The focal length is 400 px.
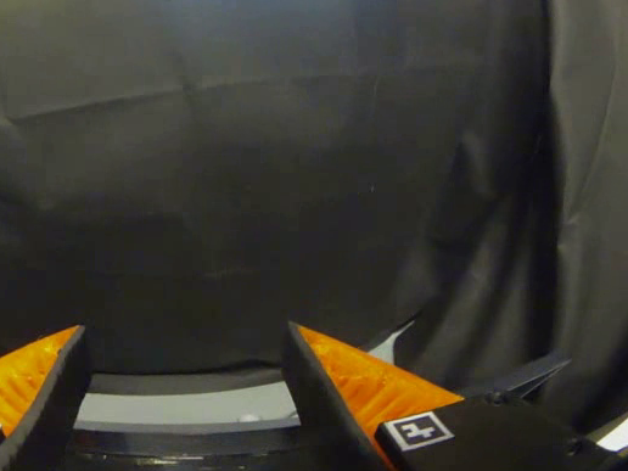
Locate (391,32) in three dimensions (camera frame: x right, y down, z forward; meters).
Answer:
(0.155, -0.376, 0.587)

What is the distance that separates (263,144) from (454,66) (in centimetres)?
41.8

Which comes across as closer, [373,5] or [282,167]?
[373,5]

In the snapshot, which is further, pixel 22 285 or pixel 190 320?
pixel 190 320

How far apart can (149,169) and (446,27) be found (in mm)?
621

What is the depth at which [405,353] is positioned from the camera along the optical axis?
1.147 meters

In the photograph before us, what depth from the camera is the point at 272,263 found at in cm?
83.7

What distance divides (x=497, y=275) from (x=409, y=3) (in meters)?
0.733

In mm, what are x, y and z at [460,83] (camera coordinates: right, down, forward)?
(315, -322, 710)

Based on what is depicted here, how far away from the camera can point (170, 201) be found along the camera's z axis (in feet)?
2.188

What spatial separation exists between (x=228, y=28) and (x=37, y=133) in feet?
1.222

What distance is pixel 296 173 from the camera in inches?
27.77

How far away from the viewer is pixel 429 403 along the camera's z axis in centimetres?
10.4

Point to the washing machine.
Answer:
[195, 467]

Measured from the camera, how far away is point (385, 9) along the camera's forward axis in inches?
21.90

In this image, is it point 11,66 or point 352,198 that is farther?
point 352,198

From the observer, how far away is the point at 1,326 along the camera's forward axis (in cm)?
74.9

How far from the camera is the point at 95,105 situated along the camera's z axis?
52.2 cm

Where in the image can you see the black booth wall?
(158, 186)
